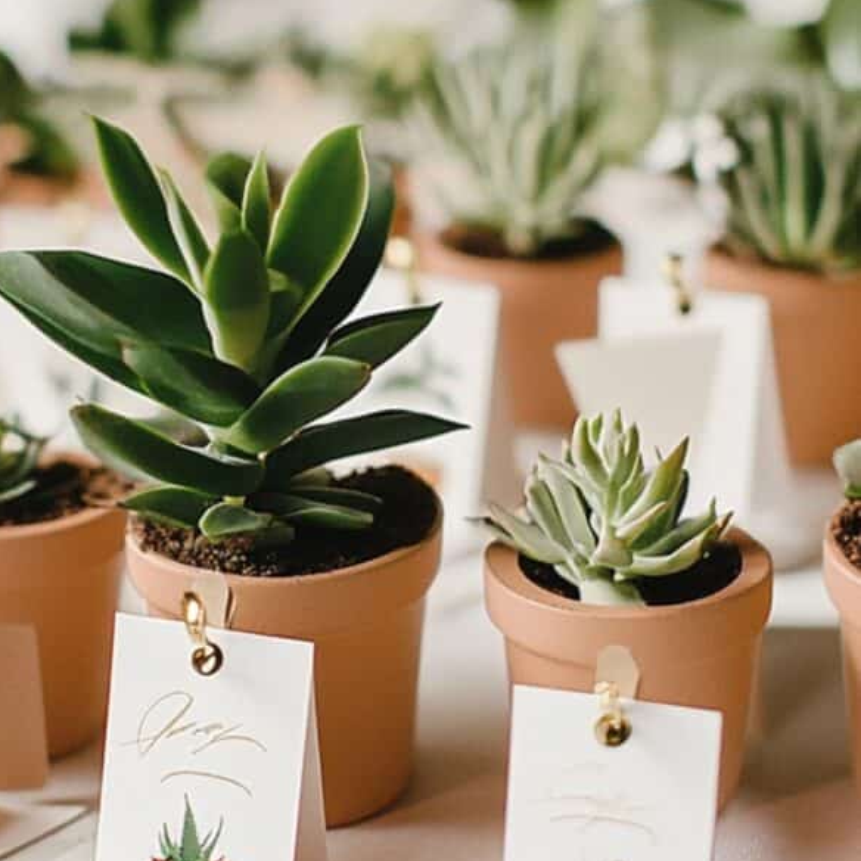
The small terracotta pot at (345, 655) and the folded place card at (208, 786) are 5.6 centimeters apart.
